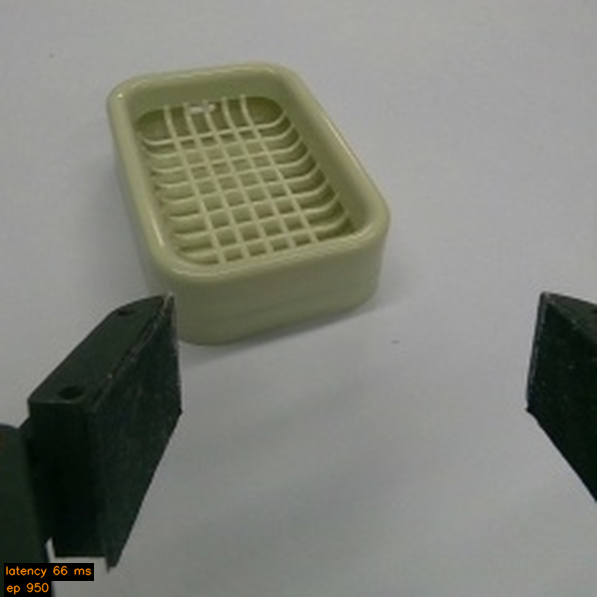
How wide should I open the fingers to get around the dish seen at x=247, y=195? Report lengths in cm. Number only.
8.4
